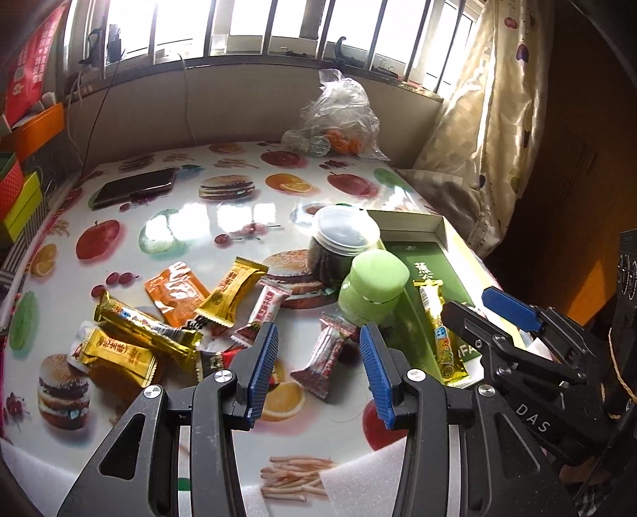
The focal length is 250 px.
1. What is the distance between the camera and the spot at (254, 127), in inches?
20.8 inches
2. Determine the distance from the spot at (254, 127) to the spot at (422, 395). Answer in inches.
25.0 inches
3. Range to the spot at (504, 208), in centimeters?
56.1 centimeters
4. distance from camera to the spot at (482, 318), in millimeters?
119 millimeters
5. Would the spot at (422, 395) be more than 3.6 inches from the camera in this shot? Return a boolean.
False
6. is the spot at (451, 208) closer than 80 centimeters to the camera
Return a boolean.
True
